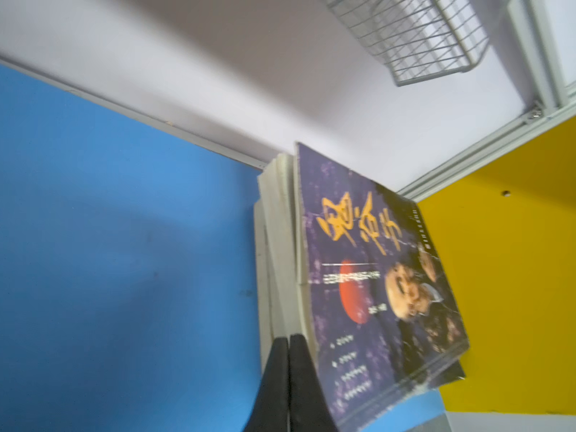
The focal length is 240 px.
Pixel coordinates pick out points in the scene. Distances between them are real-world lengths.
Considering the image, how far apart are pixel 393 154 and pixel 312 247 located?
482mm

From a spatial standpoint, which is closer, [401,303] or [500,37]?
[401,303]

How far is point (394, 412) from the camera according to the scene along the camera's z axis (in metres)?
0.20

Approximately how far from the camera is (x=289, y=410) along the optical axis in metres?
0.06

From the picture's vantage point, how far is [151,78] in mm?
326

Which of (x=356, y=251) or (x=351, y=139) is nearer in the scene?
(x=356, y=251)

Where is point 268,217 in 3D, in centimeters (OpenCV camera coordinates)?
(-1.2, 0.1, 14.9)

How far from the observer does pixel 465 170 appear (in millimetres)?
563

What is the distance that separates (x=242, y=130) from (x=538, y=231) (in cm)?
39.2

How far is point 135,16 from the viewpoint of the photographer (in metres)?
0.27

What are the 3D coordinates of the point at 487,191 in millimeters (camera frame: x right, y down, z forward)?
(201, -23, 249)

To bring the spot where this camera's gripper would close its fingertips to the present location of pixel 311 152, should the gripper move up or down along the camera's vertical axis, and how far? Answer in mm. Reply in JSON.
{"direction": "up", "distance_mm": 89}

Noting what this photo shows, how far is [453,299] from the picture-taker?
25.0cm

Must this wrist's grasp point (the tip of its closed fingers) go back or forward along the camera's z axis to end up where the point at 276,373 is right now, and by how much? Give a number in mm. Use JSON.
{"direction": "back", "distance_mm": 22}

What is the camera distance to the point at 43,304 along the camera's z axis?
0.336 feet

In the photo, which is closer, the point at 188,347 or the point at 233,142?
the point at 188,347

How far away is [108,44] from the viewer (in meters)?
0.29

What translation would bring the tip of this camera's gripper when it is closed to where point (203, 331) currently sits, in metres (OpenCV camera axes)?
(-0.045, 0.011, 0.042)

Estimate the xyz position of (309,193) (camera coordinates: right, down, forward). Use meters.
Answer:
(0.013, -0.013, 0.145)

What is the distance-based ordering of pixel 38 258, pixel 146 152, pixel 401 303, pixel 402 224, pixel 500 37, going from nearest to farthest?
1. pixel 38 258
2. pixel 146 152
3. pixel 401 303
4. pixel 402 224
5. pixel 500 37

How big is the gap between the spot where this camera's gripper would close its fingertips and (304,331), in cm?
2.8

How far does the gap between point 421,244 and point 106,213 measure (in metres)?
0.26

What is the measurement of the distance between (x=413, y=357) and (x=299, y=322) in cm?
10.5

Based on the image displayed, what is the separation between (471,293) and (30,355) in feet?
1.05

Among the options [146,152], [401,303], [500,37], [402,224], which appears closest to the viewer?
[146,152]

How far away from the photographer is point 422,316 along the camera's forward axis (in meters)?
0.20

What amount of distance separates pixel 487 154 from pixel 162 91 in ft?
2.10
